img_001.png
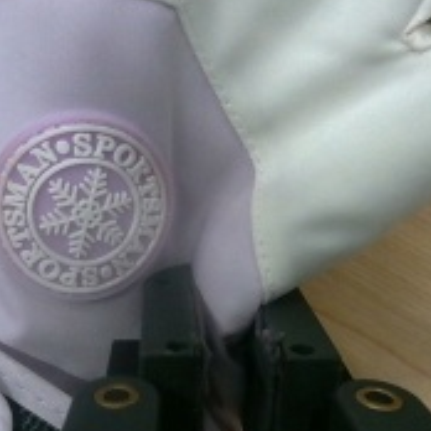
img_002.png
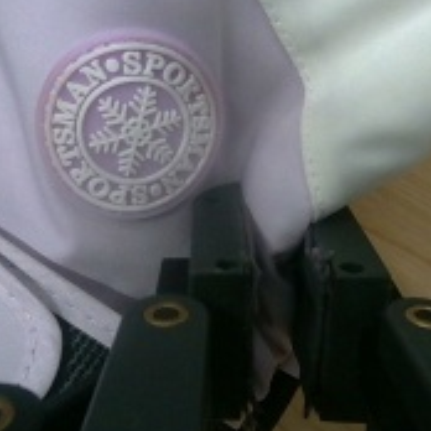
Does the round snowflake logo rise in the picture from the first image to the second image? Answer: yes
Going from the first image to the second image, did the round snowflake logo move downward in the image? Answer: no
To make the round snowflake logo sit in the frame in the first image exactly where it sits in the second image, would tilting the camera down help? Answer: yes
